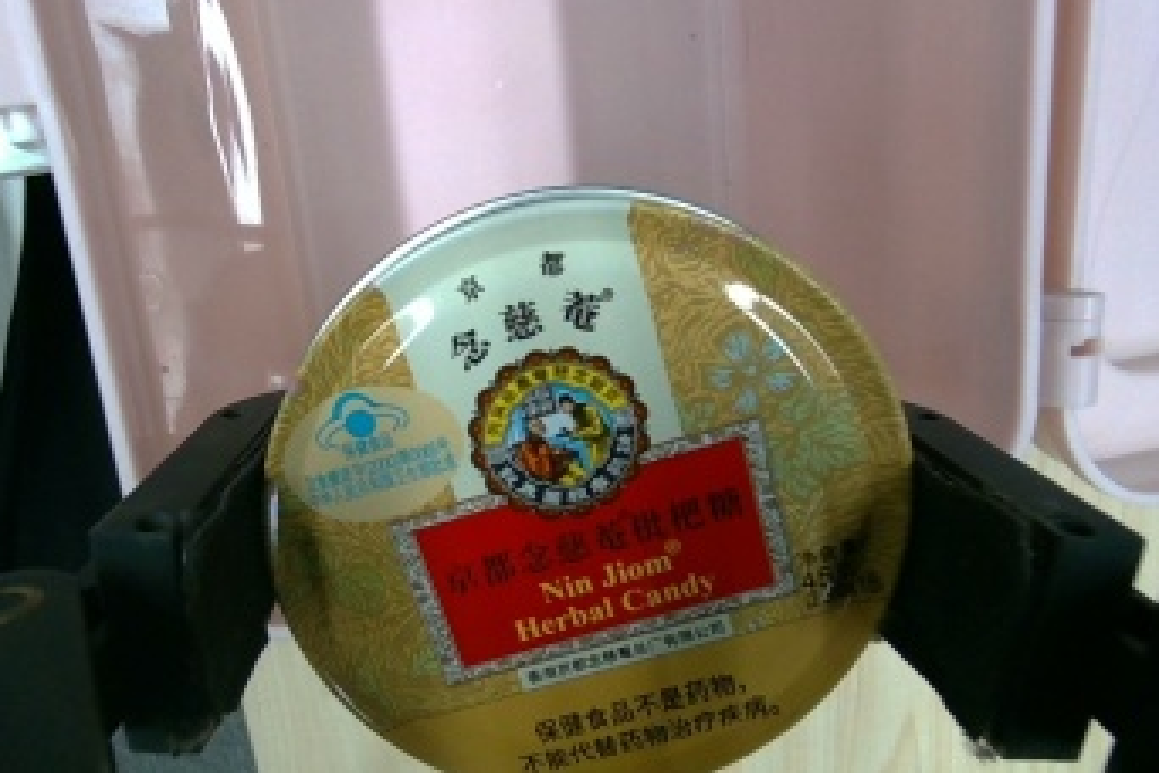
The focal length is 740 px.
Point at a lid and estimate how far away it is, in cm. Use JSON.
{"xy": [587, 456], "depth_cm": 6.5}
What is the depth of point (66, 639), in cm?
5.4
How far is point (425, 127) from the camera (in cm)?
23.2
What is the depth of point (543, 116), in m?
0.23
